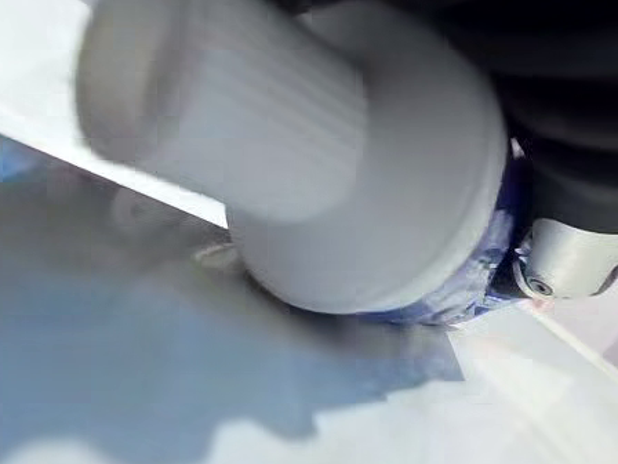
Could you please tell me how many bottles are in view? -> One bottle
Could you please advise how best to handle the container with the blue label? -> Please grip it gently but firmly around its body, and avoid twisting or pulling on its cap.
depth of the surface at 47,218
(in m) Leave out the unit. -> 0.088
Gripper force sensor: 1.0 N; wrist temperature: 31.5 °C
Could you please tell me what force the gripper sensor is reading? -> 1.0 N
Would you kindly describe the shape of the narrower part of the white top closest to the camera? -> Roughly cylindrical
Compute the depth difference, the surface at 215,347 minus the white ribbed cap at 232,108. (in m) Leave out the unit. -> 0.024
